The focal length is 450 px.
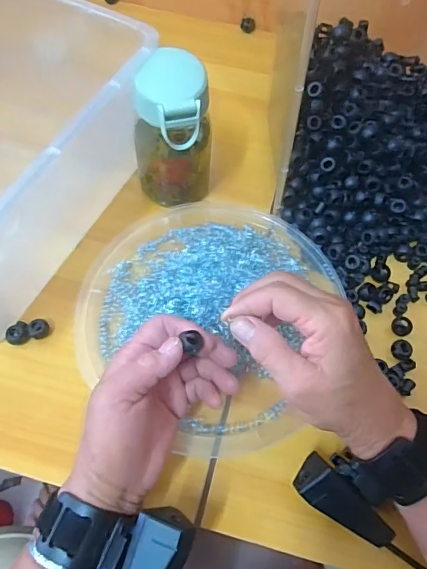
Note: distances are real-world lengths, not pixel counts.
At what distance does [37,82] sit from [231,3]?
278mm

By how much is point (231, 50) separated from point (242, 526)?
616 millimetres

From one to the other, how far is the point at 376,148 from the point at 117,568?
42.7cm

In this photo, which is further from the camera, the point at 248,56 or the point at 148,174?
the point at 248,56

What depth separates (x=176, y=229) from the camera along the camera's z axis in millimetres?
447

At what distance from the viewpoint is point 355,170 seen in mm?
452

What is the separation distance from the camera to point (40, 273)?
0.41 meters

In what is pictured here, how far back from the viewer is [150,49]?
36.3 cm

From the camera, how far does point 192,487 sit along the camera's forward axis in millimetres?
355

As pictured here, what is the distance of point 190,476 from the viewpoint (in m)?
0.36

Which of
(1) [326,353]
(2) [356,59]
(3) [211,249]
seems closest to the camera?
(1) [326,353]

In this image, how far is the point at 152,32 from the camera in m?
0.38

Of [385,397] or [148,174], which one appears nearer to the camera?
[385,397]

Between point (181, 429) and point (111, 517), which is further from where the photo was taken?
point (181, 429)

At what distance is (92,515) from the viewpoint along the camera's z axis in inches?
10.86

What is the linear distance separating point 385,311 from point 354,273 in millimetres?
45

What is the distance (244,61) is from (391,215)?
36.4cm

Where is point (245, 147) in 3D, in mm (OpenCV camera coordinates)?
(36, -154, 505)

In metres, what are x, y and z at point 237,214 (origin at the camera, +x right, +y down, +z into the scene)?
(0.024, -0.072, 0.458)

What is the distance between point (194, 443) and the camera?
14.39 inches

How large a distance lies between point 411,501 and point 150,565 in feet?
0.54

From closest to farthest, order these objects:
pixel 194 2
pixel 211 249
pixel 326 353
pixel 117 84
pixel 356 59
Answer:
pixel 326 353 → pixel 117 84 → pixel 211 249 → pixel 356 59 → pixel 194 2

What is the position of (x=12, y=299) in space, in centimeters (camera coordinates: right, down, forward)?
(-17.1, 1.2, 38.3)
